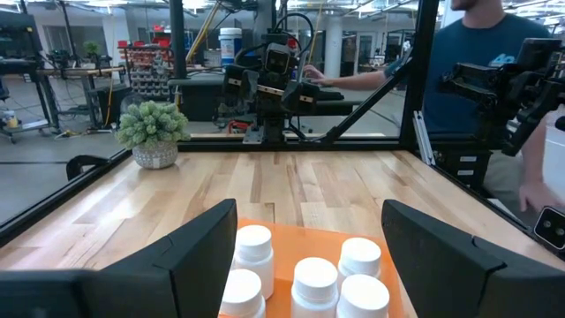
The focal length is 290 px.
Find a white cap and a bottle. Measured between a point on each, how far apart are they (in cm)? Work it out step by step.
White cap: pixel (365, 297), depth ≈ 21.3 cm
Bottle: pixel (314, 294), depth ≈ 22.5 cm
Difference across the image ≈ 3.7 cm
Depth difference = 22.5 - 21.3 = 1.2 cm
Straight-line distance = √(difference across the image² + depth difference²) = √(3.7² + 1.2²) = 3.9 cm
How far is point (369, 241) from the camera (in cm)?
26.0
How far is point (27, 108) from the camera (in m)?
3.296
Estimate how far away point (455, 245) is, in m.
0.068
